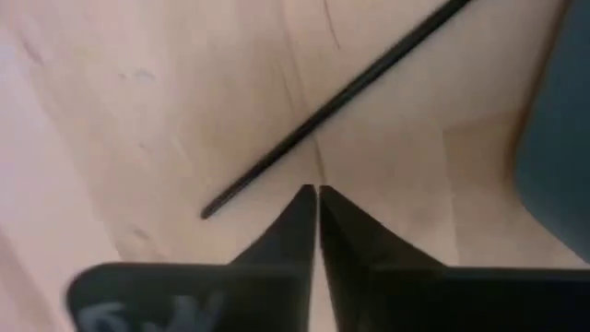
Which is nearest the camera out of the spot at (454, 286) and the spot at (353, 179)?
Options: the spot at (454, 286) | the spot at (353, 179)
the spot at (454, 286)
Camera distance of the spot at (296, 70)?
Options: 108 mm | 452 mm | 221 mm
108 mm
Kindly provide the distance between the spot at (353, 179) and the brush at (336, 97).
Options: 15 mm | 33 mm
33 mm
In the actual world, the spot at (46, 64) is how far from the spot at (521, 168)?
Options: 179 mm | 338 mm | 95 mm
179 mm
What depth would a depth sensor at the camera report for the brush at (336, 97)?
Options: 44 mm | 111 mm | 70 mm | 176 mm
111 mm
